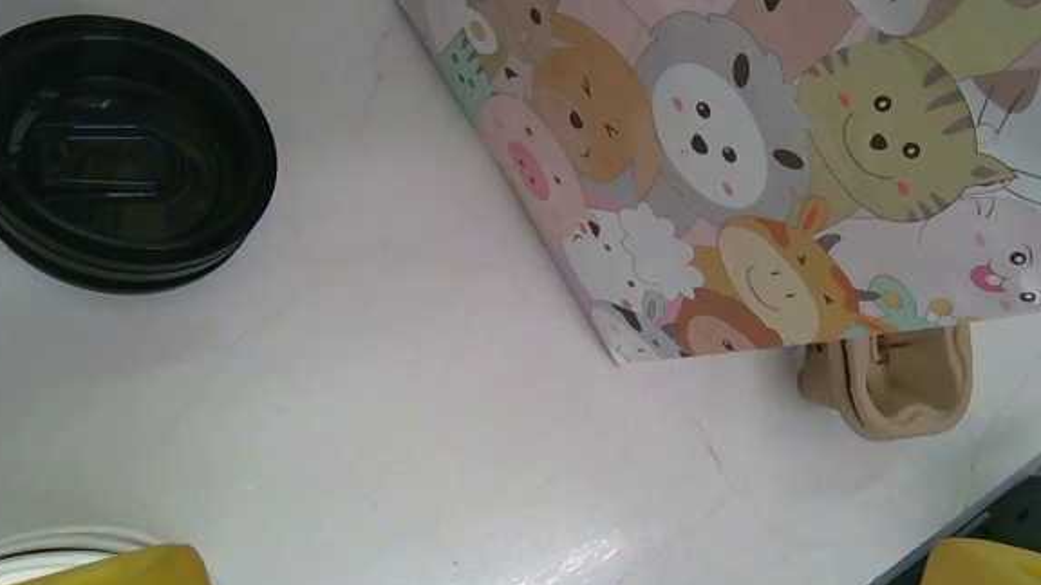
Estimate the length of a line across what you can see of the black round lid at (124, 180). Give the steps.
Physical size ≈ 9.2 cm
Edges: (124, 20), (124, 291)
Size in pixels = 291 − 20 = 271 px
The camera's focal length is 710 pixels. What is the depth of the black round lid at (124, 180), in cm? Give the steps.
Depth = focal length × physical size ÷ size in pixels = 710 × 9.2 ÷ 271 = 24.1 cm
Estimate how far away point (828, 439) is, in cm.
43.3
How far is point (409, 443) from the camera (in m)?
0.308
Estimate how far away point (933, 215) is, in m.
0.183
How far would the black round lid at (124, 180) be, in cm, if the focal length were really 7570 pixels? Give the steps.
Depth = focal length × physical size ÷ size in pixels = 7570 × 9.2 ÷ 271 = 257.0 cm
